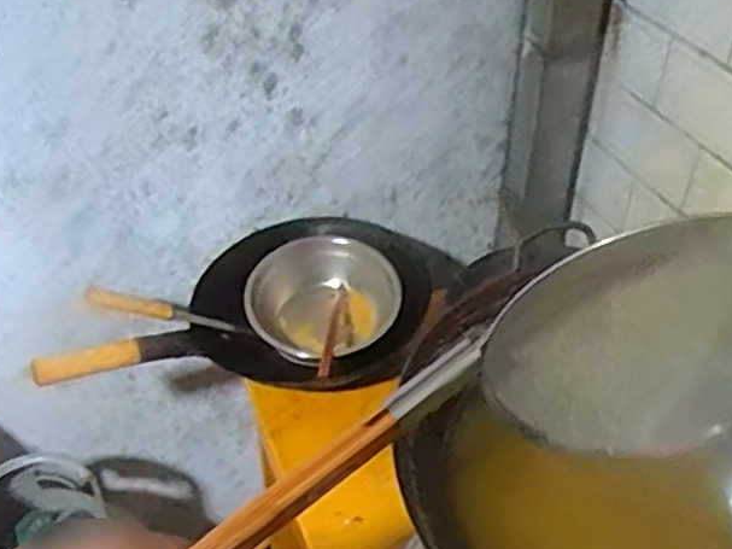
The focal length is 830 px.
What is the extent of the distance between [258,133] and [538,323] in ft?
2.085

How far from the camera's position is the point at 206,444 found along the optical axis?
155.2cm

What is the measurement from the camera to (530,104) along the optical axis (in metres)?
1.308

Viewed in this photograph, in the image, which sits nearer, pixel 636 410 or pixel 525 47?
pixel 636 410

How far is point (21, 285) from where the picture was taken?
1190 millimetres

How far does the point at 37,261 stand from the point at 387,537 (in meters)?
0.635

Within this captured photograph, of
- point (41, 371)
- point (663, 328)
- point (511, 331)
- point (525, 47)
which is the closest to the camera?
point (511, 331)

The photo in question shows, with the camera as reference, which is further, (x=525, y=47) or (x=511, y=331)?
(x=525, y=47)

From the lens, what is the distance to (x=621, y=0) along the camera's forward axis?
116.6 centimetres

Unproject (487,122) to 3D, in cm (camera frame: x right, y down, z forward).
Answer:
(19.0, -23.7, 131.7)

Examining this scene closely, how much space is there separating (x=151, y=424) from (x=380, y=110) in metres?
0.699

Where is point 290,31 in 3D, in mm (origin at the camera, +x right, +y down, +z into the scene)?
(-102, -319, 1104)

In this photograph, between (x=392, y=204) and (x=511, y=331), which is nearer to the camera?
(x=511, y=331)

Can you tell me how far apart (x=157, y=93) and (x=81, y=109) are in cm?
9.9

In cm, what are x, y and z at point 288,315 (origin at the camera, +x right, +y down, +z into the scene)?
(-11.7, 6.3, 123.5)

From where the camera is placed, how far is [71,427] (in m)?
1.401

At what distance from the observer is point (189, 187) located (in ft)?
3.909

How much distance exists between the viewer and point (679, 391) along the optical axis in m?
0.741

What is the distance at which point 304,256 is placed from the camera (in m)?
1.248

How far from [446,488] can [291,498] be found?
0.925ft

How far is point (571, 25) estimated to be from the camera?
3.808 feet

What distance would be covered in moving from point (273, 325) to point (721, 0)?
0.723m

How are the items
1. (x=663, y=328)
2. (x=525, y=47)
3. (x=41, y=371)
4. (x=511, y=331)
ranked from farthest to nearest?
1. (x=525, y=47)
2. (x=41, y=371)
3. (x=663, y=328)
4. (x=511, y=331)
